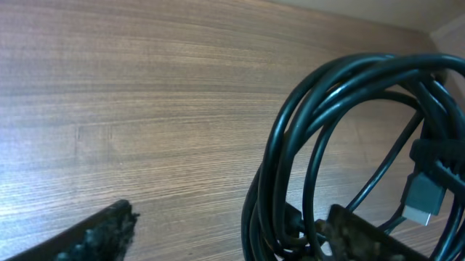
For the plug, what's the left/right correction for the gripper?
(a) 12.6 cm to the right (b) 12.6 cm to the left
(a) 12.6 cm to the right
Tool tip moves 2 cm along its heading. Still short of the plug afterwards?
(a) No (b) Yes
(b) Yes
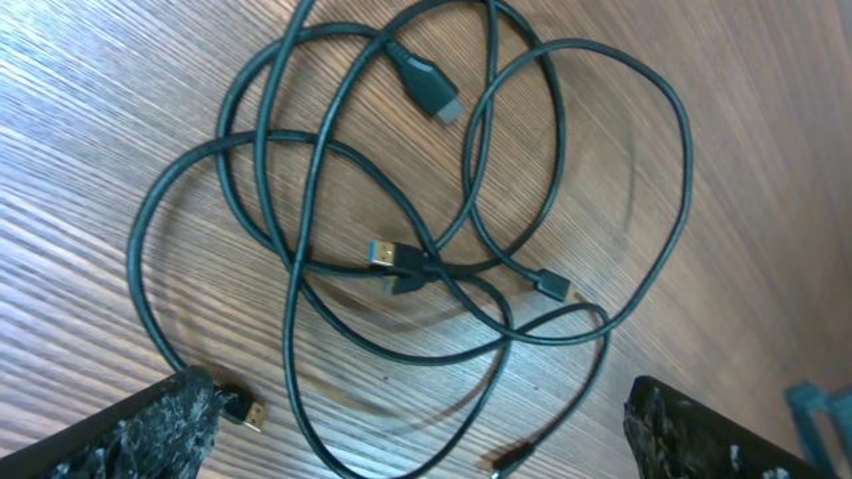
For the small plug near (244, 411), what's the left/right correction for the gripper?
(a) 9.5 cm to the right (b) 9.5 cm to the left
(b) 9.5 cm to the left
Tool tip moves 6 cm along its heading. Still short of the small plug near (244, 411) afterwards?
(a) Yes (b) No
(a) Yes
